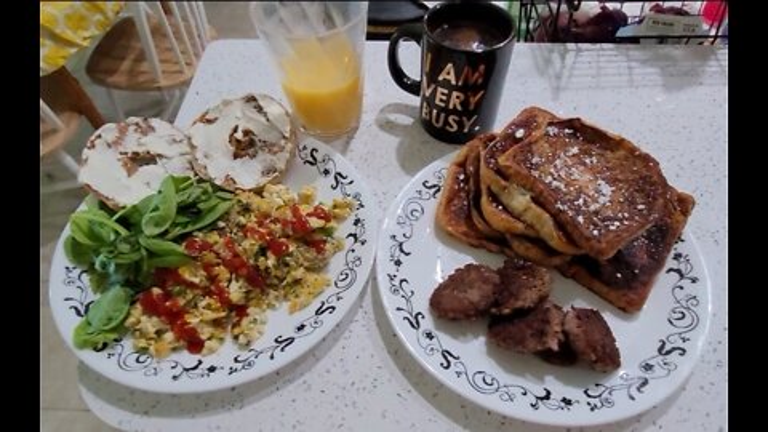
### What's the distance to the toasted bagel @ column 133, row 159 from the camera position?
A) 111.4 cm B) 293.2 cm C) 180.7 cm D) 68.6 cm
D)

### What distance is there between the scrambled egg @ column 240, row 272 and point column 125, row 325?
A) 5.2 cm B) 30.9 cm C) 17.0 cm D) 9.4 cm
D)

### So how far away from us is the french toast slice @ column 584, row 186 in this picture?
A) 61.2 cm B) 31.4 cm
A)

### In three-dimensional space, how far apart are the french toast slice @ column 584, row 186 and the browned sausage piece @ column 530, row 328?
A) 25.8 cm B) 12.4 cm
B)

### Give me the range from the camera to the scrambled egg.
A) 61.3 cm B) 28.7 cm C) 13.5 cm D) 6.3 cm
A)

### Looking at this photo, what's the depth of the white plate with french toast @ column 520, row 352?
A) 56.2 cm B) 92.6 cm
A)

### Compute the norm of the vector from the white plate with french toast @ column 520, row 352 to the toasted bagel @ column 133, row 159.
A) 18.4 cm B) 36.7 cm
B)

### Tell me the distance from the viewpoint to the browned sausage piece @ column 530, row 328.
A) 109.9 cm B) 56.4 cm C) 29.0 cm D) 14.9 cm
B)

